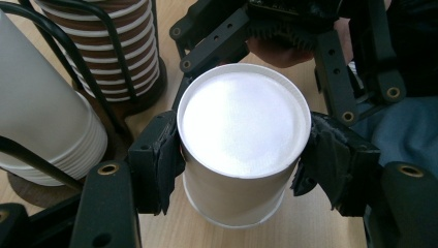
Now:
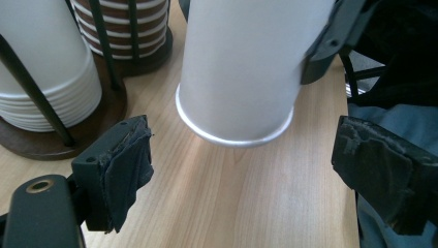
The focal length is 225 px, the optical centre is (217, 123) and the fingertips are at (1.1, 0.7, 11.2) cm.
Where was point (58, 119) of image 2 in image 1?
[68, 176]
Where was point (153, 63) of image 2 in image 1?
[150, 98]
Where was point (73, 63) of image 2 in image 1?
[77, 127]
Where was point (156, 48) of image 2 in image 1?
[151, 83]
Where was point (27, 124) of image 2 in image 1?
[48, 182]
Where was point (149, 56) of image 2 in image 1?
[146, 92]
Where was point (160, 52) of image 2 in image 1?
[156, 85]
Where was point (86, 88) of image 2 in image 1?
[92, 142]
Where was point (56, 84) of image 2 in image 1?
[65, 150]
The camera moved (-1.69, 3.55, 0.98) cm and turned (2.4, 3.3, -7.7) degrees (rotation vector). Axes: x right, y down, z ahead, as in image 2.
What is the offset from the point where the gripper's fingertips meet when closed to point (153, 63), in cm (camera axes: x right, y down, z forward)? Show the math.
Same point in image 1: (150, 98)
Lens distortion: small
Without the rotation = (150, 98) rotated by (-2.4, -3.3, 7.7) degrees = (139, 97)
Shift in y = 97 - 63 = 34 px
Pixels from centre = 97 - 123 = -26 px
Depth = (focal length * move down - pixels from centre * move ahead) / shift = (225 * 3.55 - (-26) * 0.98) / 34 = (798.75 - (-25.48)) / 34 = 824.23 / 34 = 24.2 cm
Right of the camera = (x - centre x) * depth / focal length = (153 - 217) * 24.2 / 225 = -6.9 cm
Down from the camera = (y - centre y) * depth / focal length = (63 - 123) * 24.2 / 225 = -6.5 cm
From the fingertips = (right, down, depth) - fingertips = (-6.9, -6.5, 24.2) - (1.1, 0.7, 11.2) = (-8.0, -7.2, 13.0) cm
Would closing now pinch that exact spot? no
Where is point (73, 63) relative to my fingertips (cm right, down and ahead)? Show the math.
Same point in image 1: (77, 127)
Lens distortion: small
Without the rotation = (77, 127) rotated by (-2.4, -3.3, 7.7) degrees = (59, 116)
Shift in y = 116 - 63 = 53 px
Pixels from centre = 116 - 123 = -7 px
Depth = (focal length * move down - pixels from centre * move ahead) / shift = (225 * 3.55 - (-7) * 0.98) / 53 = (798.75 - (-6.86)) / 53 = 805.61 / 53 = 15.2 cm
Right of the camera: about -9.9 cm
Down from the camera: about -4.1 cm
From the fingertips = (right, down, depth) - fingertips = (-9.9, -4.1, 15.2) - (1.1, 0.7, 11.2) = (-11.0, -4.8, 4.0) cm
Would closing now pinch that exact spot? no
